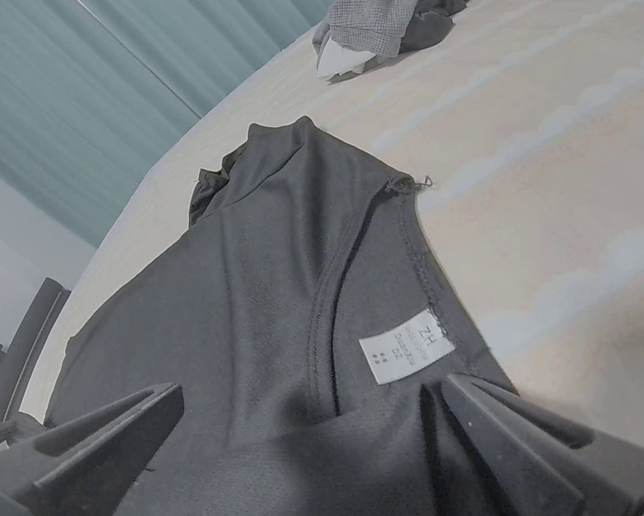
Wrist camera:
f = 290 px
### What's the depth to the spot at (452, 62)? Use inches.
7.9

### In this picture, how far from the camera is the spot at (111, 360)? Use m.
0.264

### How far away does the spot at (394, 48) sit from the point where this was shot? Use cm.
24.2

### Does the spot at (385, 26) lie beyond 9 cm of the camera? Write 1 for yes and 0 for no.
1

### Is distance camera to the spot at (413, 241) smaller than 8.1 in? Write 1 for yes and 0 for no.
1

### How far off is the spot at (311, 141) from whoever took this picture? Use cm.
21.8

